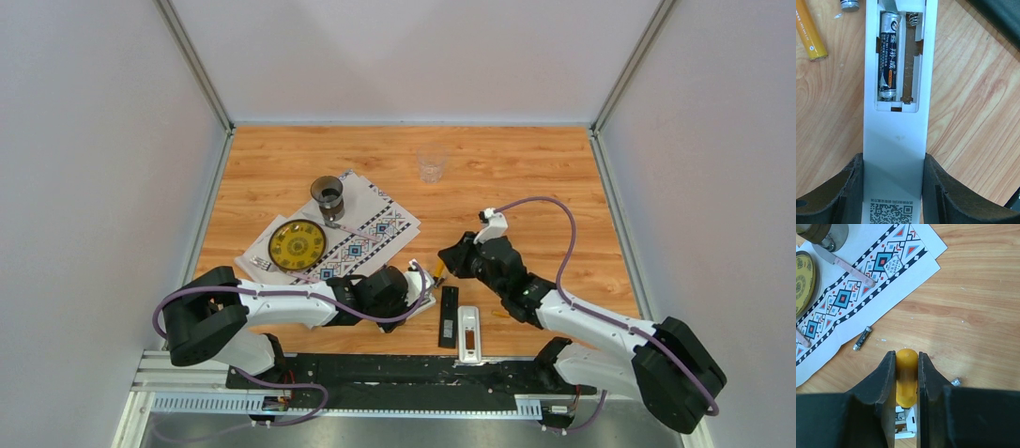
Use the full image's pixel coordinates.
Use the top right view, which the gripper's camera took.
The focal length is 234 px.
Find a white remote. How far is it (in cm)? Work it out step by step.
Position in the image: (895, 132)
Endpoints: (863, 122), (927, 125)
Size in the image = sqrt((927 - 863)^2 + (125 - 122)^2) = 64 px
True size ≈ 3.4 cm
Distance from the camera = focal length * true size / size in the image = 234 * 3.4 / 64 = 12.4 cm
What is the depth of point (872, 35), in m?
0.115
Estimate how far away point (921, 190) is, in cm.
13.2
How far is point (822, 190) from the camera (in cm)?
8.7
